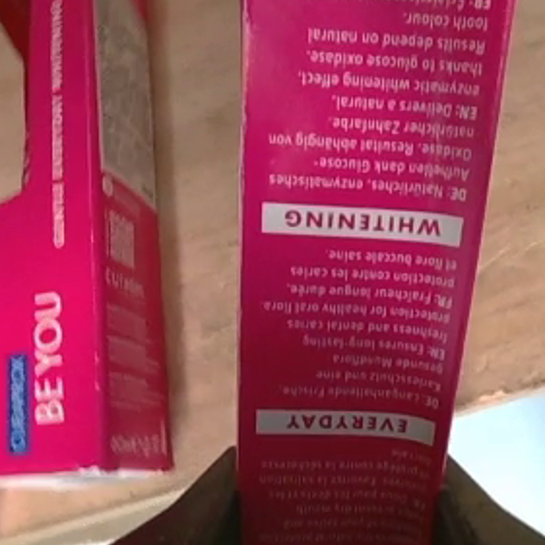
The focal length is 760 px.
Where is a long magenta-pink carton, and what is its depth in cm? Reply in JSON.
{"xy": [377, 2], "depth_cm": 8.5}
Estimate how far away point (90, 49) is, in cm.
17.5
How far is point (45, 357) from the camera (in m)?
0.167
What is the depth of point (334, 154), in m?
0.091
